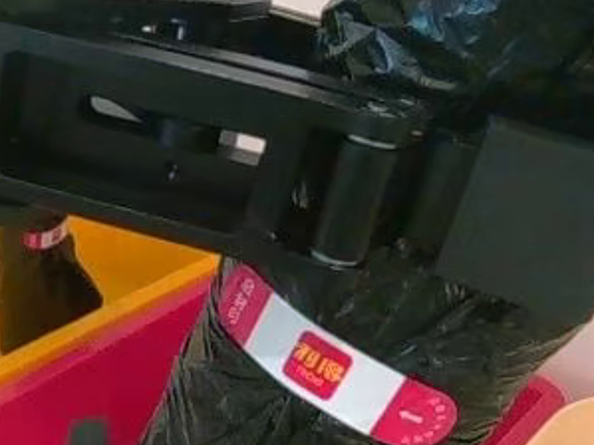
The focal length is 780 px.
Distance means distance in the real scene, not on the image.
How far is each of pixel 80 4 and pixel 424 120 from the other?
0.04m

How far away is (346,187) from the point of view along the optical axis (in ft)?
0.26

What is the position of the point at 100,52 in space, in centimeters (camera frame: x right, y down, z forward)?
(-2.1, -1.8, 8.4)

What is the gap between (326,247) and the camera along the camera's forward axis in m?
0.08

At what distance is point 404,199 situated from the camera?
83mm

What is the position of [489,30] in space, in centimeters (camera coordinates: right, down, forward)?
(1.8, -1.8, 8.0)

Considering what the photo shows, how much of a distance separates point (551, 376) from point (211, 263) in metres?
0.18

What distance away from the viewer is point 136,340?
0.37 m

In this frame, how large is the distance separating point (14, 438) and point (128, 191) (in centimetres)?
27.1

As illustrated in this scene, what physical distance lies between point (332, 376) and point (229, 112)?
0.03m

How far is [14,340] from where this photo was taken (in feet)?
1.39

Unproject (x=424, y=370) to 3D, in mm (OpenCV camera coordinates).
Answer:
(15, 17, 92)

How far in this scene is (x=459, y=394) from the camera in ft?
0.31

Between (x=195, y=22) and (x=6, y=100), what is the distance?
0.113ft

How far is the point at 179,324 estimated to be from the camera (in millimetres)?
394

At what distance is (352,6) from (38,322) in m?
0.37

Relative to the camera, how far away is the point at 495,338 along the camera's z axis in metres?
0.09

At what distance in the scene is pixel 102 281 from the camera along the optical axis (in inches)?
20.10
